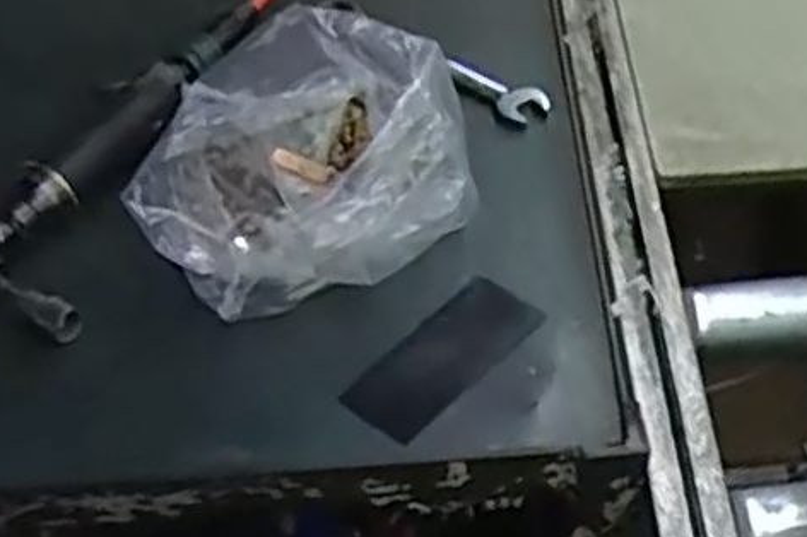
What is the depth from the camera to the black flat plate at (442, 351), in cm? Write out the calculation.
Edge pixels: (367, 424), (516, 295)
Actual span across the view ≈ 11.3 cm
Apparent span = sqrt((516 - 367)^2 + (424 - 295)^2) = 197 px
Focal length ≈ 1120 px
Distance from the camera = focal length * actual span / apparent span = 1120 * 11.3 / 197 = 64.2 cm
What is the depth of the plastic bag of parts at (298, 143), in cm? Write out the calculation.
Edge pixels: (160, 256), (448, 61)
Actual span across the view ≈ 20.8 cm
Apparent span = sqrt((448 - 160)^2 + (256 - 61)^2) = 348 px
Distance from the camera = focal length * actual span / apparent span = 1120 * 20.8 / 348 = 66.9 cm
